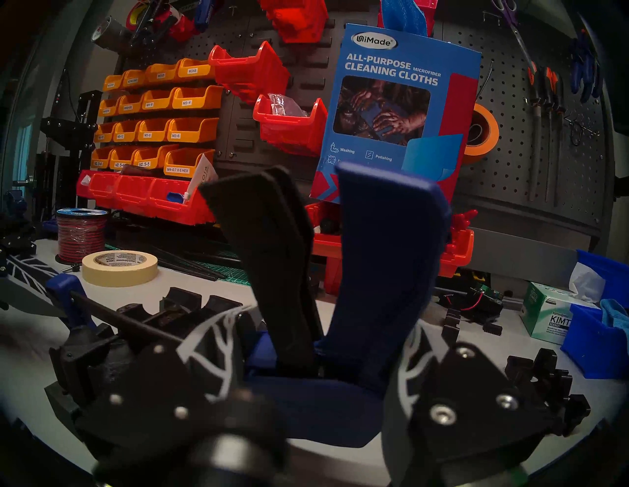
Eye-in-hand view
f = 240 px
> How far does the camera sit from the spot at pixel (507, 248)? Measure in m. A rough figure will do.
0.42 metres.
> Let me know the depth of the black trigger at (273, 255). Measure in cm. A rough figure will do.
8 centimetres.
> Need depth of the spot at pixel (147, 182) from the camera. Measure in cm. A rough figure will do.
47 centimetres.
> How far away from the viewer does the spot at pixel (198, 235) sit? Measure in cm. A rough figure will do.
63 centimetres.
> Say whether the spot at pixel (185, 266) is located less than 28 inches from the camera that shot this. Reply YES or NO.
YES.
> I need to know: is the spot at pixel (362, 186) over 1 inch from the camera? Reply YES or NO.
YES.
